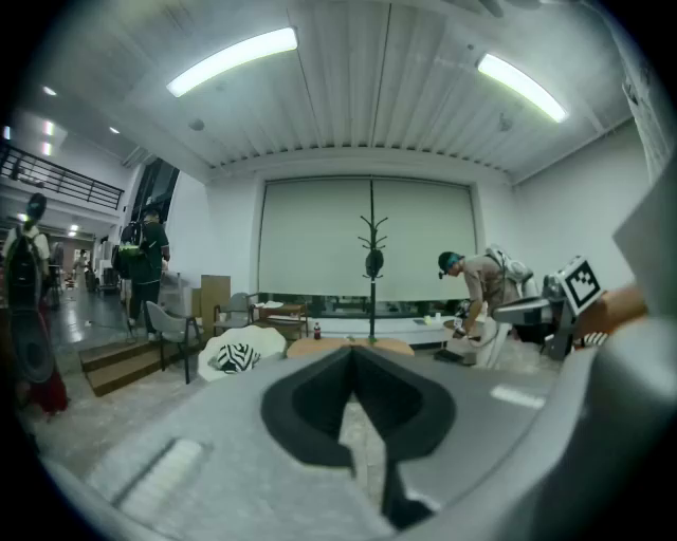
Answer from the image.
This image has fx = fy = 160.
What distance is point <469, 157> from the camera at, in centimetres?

Estimated at 189.0 centimetres.

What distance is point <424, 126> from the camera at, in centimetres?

Estimated at 150.4 centimetres.

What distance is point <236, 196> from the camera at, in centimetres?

Estimated at 212.4 centimetres.

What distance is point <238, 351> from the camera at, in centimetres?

Estimated at 117.0 centimetres.

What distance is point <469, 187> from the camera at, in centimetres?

Estimated at 219.9 centimetres.

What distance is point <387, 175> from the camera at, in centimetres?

Estimated at 226.2 centimetres.

